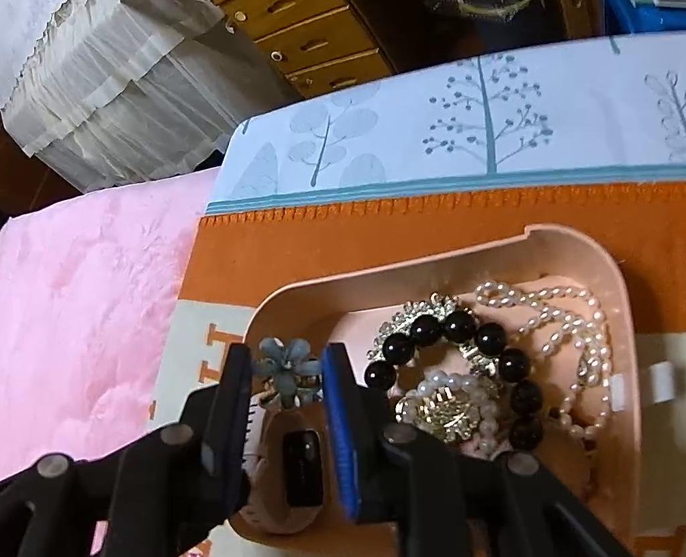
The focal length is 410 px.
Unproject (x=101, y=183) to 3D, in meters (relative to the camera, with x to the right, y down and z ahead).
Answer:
(-1.202, -0.467, 1.758)

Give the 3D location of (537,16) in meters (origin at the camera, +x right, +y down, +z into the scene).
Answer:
(0.527, -0.646, 0.809)

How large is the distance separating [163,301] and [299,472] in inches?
16.44

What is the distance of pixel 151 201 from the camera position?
2.157 ft

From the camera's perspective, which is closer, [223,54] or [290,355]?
[290,355]

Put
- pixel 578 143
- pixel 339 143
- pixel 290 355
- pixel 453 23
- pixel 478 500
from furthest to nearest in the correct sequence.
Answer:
pixel 453 23 > pixel 339 143 > pixel 578 143 > pixel 290 355 > pixel 478 500

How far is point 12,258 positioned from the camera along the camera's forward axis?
1.096 m

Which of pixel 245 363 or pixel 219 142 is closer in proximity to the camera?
pixel 245 363

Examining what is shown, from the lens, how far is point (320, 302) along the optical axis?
219 mm

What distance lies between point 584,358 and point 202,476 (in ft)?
0.527

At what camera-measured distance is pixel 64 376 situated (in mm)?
636

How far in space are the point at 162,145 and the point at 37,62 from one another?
0.646 metres

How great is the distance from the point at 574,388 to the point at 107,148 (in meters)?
1.780

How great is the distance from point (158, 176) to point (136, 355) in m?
1.277

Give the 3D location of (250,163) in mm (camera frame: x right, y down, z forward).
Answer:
(-79, -100, 339)

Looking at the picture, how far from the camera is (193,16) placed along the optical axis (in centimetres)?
92.8

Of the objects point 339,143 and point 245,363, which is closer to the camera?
point 245,363

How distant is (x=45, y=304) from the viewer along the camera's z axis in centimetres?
78.4

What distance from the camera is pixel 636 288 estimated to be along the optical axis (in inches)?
6.23

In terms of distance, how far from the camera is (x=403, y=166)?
0.257 meters

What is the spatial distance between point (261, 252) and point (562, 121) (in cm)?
22.0

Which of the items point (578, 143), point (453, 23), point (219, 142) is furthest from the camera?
point (219, 142)

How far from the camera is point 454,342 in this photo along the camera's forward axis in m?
0.194
